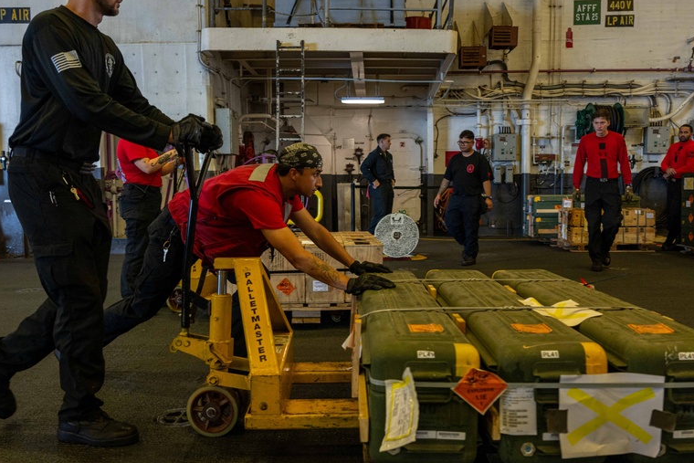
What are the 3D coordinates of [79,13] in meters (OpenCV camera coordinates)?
(-1.22, -1.00, 2.59)

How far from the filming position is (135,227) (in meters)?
4.85

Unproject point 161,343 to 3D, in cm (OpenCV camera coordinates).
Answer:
(-140, 85, 428)

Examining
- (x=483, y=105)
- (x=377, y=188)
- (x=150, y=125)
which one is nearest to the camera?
(x=150, y=125)

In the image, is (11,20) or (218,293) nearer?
(218,293)

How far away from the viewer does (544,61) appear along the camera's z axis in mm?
13056

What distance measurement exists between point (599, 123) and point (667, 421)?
6.14 meters

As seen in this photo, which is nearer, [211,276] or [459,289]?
[459,289]

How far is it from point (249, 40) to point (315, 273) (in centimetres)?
789

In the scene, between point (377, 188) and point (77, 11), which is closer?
point (77, 11)

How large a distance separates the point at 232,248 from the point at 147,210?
230 centimetres

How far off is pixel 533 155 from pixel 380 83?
395cm

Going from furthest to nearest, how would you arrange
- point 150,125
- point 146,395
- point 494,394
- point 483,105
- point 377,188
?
point 483,105 → point 377,188 → point 146,395 → point 150,125 → point 494,394

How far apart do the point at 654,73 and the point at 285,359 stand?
1343cm

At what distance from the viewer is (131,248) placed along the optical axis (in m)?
4.84

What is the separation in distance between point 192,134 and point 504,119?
39.0ft

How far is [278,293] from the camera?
187 inches

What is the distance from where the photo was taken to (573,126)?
13117 mm

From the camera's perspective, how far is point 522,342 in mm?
1902

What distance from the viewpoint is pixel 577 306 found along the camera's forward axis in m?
2.41

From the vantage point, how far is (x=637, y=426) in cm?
186

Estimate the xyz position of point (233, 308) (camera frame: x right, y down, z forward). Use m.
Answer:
(-0.62, 0.42, 3.11)

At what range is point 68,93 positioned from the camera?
7.62ft
